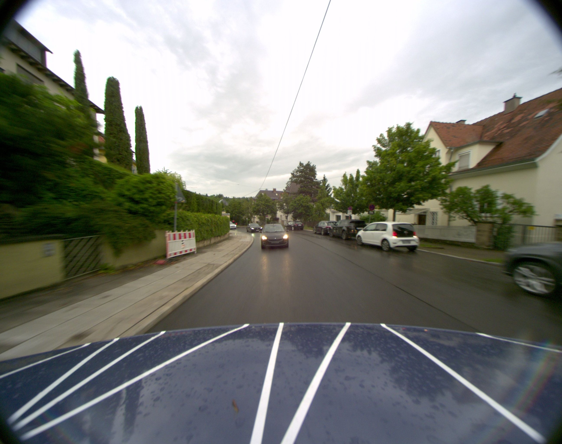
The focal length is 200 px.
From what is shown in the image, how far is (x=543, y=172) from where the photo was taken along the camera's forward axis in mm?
11041

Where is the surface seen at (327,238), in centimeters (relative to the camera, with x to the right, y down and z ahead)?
(405, 130, 1762)

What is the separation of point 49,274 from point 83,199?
3.99 m

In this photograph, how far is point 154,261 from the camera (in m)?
7.46

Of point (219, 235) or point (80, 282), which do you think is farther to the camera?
point (219, 235)

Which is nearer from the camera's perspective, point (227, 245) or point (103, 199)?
point (103, 199)

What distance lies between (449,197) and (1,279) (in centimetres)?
1868

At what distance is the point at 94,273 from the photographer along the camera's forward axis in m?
5.64

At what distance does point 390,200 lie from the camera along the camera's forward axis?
513 inches

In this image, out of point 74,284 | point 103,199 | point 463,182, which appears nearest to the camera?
point 74,284

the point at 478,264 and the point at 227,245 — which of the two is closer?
the point at 478,264

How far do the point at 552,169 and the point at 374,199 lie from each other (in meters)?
9.14

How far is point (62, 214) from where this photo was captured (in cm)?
575

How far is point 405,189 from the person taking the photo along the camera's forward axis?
11572 millimetres

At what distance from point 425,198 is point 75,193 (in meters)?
16.5

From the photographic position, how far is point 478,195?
38.8 feet

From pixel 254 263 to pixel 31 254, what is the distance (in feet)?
18.9

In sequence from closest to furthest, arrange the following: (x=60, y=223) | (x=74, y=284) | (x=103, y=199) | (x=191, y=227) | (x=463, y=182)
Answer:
(x=74, y=284)
(x=60, y=223)
(x=103, y=199)
(x=191, y=227)
(x=463, y=182)

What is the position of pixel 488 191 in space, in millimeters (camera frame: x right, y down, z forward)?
(11693, -1852, 11179)

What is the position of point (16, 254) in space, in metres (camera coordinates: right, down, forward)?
(-4.92, 0.56, 3.66)

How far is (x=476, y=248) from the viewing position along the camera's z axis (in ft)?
38.2

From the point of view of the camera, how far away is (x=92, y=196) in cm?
701

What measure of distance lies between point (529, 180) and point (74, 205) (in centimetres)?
2206
